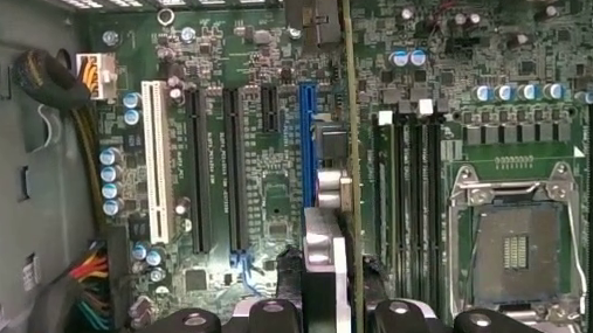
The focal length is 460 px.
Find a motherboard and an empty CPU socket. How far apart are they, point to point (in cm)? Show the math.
Motherboard: at (247, 159), depth ≈ 25.4 cm
Empty CPU socket: at (515, 251), depth ≈ 26.2 cm
Offset in the image plane ≈ 16.1 cm
Depth offset = 26.2 - 25.4 = 0.8 cm
Total distance = √(offset in the image plane² + depth offset²) = √(16.1² + 0.8²) = 16.1 cm
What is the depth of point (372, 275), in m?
0.134
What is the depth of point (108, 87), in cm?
23.6
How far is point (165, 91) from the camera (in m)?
0.248
